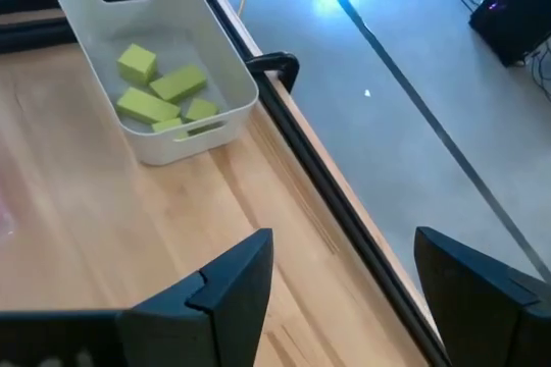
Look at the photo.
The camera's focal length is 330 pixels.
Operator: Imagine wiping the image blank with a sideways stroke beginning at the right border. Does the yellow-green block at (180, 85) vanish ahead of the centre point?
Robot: no
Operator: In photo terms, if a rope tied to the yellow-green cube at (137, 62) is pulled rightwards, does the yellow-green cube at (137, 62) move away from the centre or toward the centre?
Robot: toward the centre
